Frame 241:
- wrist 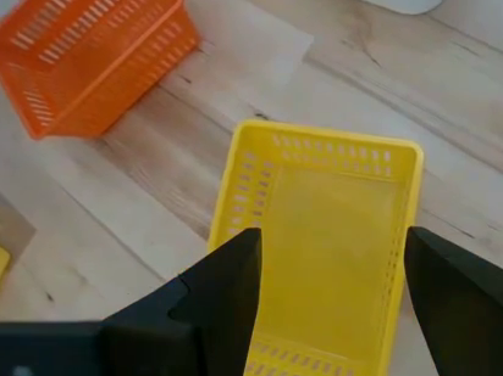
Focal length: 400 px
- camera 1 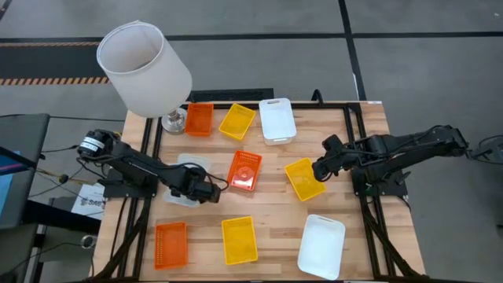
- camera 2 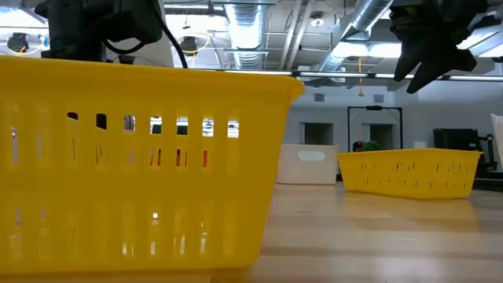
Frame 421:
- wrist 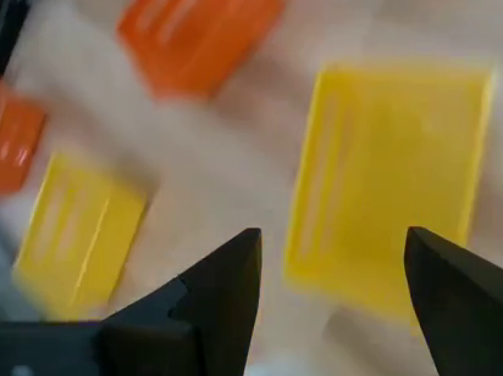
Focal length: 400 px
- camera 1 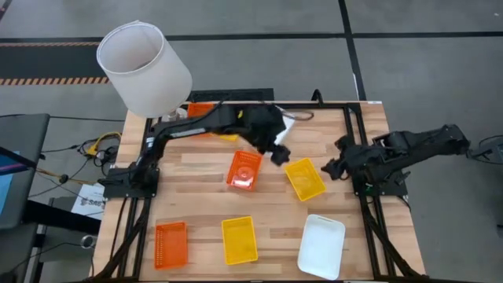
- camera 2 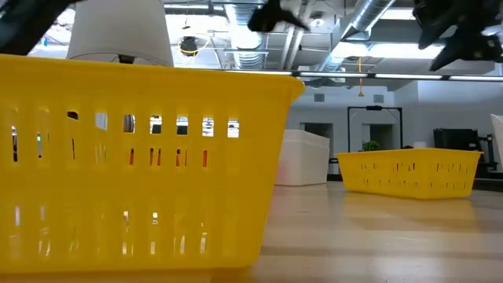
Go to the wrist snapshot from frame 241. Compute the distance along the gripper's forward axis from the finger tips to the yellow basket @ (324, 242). About 6 inches
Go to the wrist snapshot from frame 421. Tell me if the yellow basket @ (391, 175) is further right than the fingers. Yep
